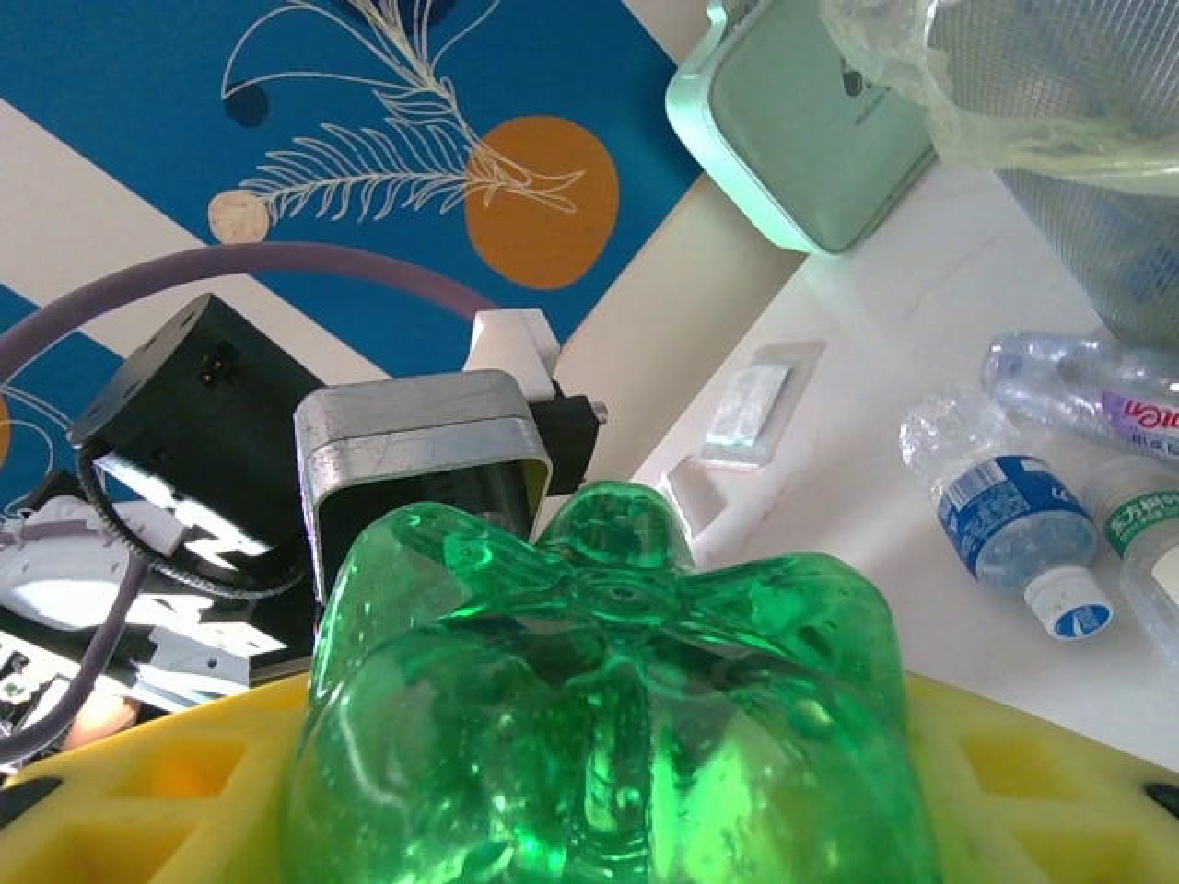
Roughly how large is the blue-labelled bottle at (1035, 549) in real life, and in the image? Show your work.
True size ≈ 16.6 cm
Edges: (916, 409), (1101, 626)
Size in the image = √((1101 - 916)² + (626 - 409)²) = 285 px
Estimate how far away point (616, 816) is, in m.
0.047
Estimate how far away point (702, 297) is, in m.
0.794
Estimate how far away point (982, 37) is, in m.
0.250
